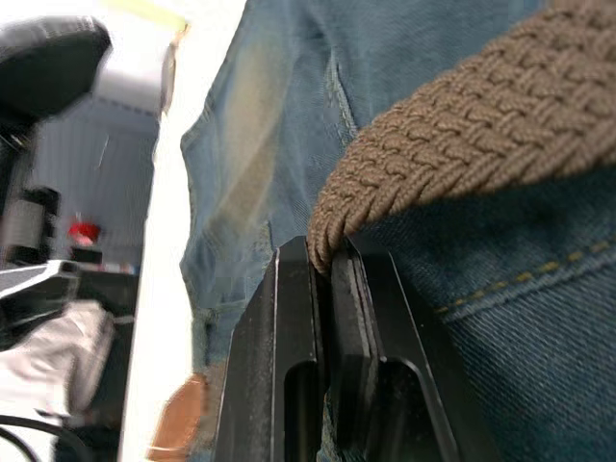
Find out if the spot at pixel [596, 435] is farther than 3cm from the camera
Yes.
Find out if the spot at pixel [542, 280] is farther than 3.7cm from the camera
Yes.
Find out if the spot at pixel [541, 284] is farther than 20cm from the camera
No.
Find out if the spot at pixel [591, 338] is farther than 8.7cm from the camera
No.
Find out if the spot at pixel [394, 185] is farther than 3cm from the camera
Yes.
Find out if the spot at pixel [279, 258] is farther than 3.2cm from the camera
Yes.
